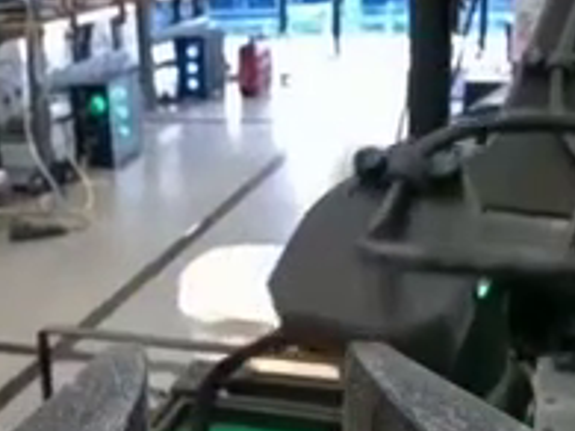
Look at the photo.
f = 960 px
Question: How far from the camera would you say point (x=178, y=225) is (cm)? Number only.
Answer: 400

Question: Does point (x=169, y=284) appear deeper in the image than point (x=405, y=326)? Yes or no?
Answer: Yes.

Question: Camera distance of point (x=305, y=25) (cm)? Number only.
Answer: 545

Question: For this image, determine the depth of point (x=240, y=281). Answer in cm. Number only.
Answer: 174

Question: Depth reading at point (x=479, y=305) (cm)? Number only.
Answer: 30

